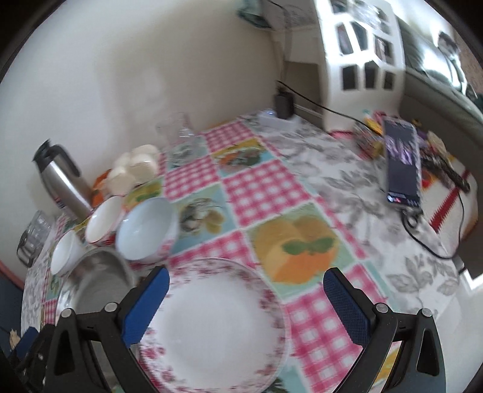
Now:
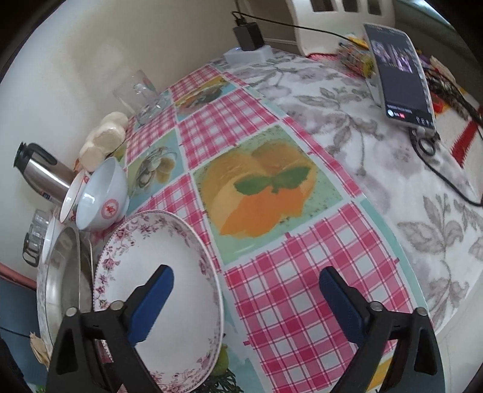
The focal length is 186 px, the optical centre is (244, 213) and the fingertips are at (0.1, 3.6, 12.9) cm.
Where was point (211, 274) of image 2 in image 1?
[276, 308]
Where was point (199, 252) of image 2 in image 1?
[263, 293]
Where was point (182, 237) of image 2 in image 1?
[244, 281]
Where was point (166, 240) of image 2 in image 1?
[225, 282]
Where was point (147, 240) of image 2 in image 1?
[205, 280]
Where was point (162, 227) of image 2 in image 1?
[224, 272]
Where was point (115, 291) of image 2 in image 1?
[161, 319]
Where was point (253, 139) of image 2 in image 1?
[294, 211]
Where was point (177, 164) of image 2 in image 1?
[228, 219]
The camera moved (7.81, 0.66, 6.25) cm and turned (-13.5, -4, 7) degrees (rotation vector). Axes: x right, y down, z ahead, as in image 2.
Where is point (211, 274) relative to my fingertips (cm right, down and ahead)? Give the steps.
In image 1: (276, 308)
Lens distortion: too large to triangulate
Estimated depth ≈ 12.3 cm
Right of the camera ≈ -2.3 cm
Down from the camera ≈ 4.2 cm
From the fingertips = (right, down, depth) - fingertips = (-2.3, 4.2, 12.3) - (0.1, 3.6, 12.9) = (-2.4, 0.6, -0.6) cm
Would closing now pinch that exact spot? maybe
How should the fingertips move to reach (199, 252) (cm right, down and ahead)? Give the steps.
In image 1: (263, 293)
Lens distortion: small
With the camera's turn undone = (263, 293) rotated by (13.5, 4, -7) degrees = (281, 242)
Parallax in x = 281 - 199 = 82 px
Pixels from centre = 281 - 244 = 37 px
Depth = (focal length * move right - pixels from centre * move ahead) / parallax = (186 * 7.81 - 37 * 6.25) / 82 = (1452.66 - 231.25) / 82 = 1221.41 / 82 = 14.9 cm
Right of the camera ≈ -3.8 cm
Down from the camera ≈ 3.2 cm
From the fingertips = (right, down, depth) - fingertips = (-3.8, 3.2, 14.9) - (0.1, 3.6, 12.9) = (-3.9, -0.4, 2.0) cm
Would closing now pinch that exact spot? no
